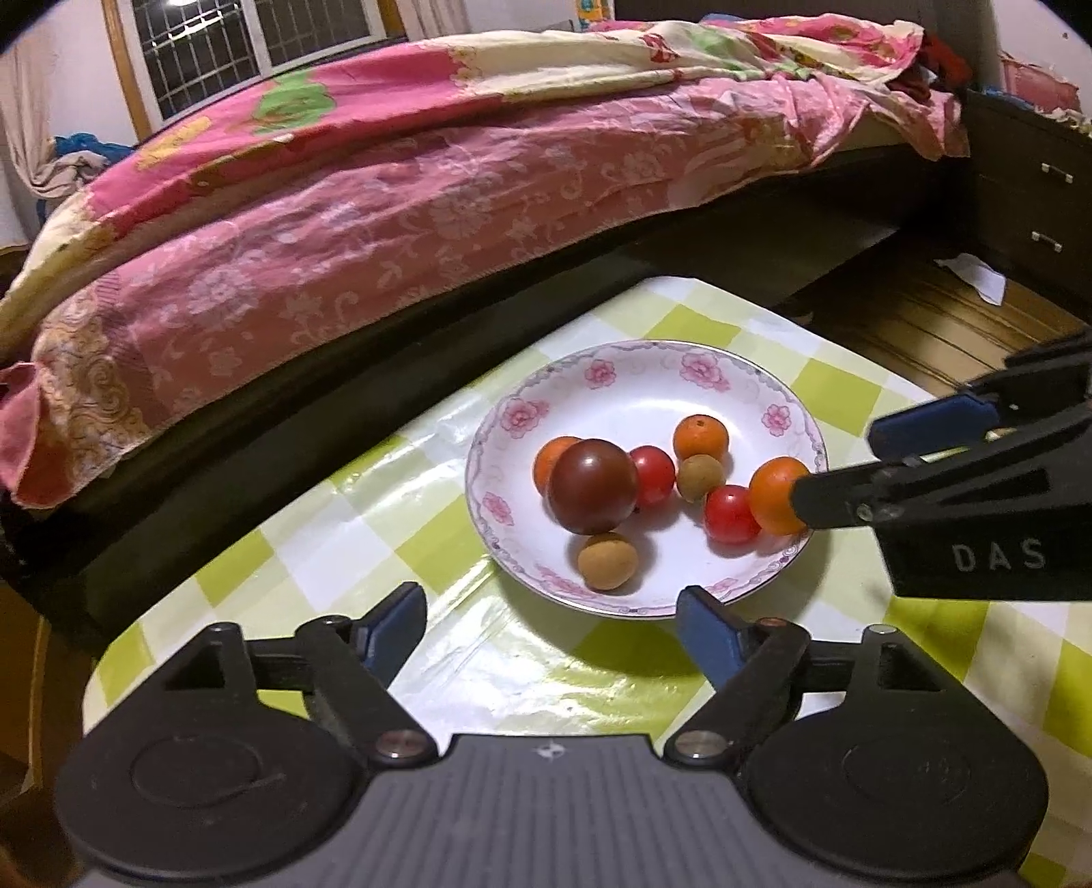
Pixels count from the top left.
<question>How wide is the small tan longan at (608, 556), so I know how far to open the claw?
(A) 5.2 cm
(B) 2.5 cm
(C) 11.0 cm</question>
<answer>(B) 2.5 cm</answer>
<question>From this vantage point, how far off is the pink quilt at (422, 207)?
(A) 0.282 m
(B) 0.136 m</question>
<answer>(A) 0.282 m</answer>
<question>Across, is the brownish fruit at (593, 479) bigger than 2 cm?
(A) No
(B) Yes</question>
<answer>(B) Yes</answer>
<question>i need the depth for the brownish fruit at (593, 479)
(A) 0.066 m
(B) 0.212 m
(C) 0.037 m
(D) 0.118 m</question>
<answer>(B) 0.212 m</answer>
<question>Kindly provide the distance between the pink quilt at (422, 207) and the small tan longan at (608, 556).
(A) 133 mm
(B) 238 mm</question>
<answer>(B) 238 mm</answer>
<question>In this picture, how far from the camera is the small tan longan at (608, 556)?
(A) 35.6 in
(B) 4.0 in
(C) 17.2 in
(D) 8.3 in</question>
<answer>(D) 8.3 in</answer>
